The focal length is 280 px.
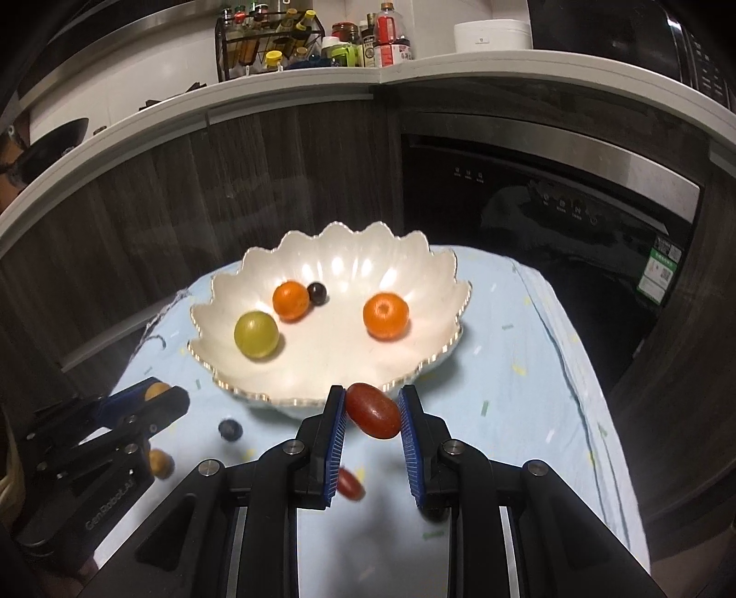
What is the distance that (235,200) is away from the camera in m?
0.48

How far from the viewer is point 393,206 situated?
2.245 feet

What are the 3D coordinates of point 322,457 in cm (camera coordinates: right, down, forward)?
(-1.3, 3.8, 7.0)

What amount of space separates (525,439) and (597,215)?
31.4cm

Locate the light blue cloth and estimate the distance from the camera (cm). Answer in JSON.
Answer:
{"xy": [515, 367], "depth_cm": 25.0}

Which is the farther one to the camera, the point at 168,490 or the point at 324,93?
the point at 324,93

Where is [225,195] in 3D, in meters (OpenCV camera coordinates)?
(-0.287, -0.239, 0.464)

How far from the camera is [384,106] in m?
0.52

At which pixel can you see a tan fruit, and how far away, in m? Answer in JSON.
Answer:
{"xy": [159, 462], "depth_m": 0.174}

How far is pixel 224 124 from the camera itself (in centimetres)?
38.1

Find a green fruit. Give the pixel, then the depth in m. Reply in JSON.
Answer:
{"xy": [256, 334], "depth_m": 0.261}

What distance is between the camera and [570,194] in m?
0.30

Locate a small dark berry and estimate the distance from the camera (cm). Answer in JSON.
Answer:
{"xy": [317, 293], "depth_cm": 33.3}

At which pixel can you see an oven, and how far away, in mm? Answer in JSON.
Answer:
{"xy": [551, 198], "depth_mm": 333}

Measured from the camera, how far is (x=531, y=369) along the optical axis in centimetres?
24.4

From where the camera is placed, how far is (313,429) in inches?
3.32

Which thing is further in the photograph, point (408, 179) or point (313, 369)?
point (408, 179)

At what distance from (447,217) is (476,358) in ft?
1.26

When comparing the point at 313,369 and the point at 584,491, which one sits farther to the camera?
the point at 313,369

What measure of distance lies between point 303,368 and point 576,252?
1.346 ft

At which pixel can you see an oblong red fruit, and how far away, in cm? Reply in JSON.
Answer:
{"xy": [372, 411], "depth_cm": 10.4}

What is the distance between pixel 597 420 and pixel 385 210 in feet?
2.14

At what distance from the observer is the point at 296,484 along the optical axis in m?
0.06
